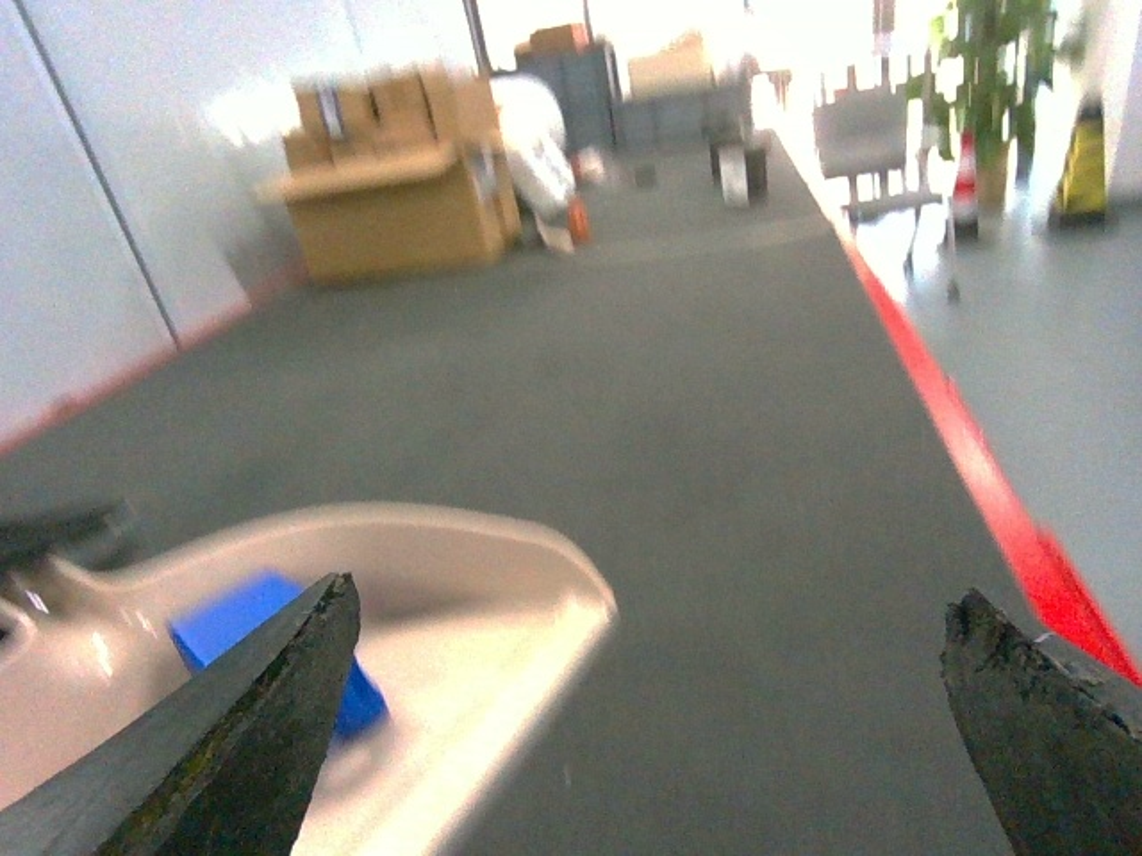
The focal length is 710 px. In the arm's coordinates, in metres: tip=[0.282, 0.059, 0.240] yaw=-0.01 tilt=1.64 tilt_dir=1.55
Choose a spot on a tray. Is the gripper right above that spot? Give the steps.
Tray: pixel (445, 553)
Where the gripper would land: below the picture
Gap right in the picture ≈ -0.084 m
Gap up in the picture ≈ 0.155 m
Picture right, in the arm's axes = (cos(yaw), sin(yaw)) = (cos(-0.01), sin(-0.01)) = (1.000, -0.010)
Picture up, in the arm's axes = (-sin(yaw), cos(yaw)) = (0.010, 1.000)
Move = gap right × picture right + gap up × picture up = -0.084 × (1.000, -0.010) + 0.155 × (0.010, 1.000) = (-0.082, 0.156) m
New position = tip + move = (0.282, 0.059) + (-0.082, 0.156) = (0.200, 0.215) m
Distance to move = √((-0.082)² + 0.156²) = 0.176 m
Lined up (within 0.02 m)? 0.176 ≥ 0.02, so no
